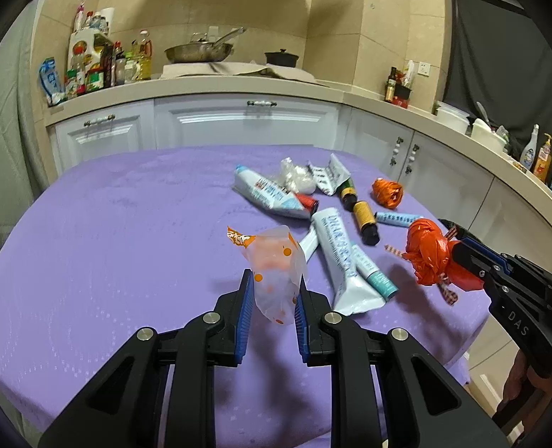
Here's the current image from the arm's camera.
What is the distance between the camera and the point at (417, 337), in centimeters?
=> around 15.3 centimeters
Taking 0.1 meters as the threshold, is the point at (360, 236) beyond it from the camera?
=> yes
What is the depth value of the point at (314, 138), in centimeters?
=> around 95.6 centimeters
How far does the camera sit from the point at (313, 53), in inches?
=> around 42.8 inches
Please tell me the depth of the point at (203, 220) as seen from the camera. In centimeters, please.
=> around 25.5 centimeters
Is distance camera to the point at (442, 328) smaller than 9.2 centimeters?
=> no
